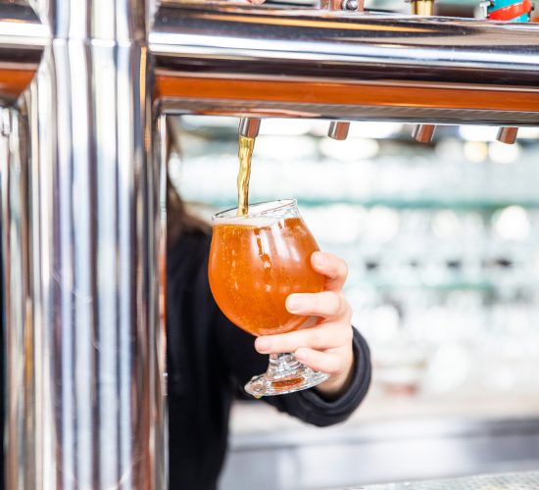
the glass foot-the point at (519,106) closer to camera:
the point at (519,106)
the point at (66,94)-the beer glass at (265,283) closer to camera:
the point at (66,94)
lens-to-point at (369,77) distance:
723 mm
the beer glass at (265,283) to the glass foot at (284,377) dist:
80 mm
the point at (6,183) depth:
706 mm
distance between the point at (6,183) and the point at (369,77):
229 mm
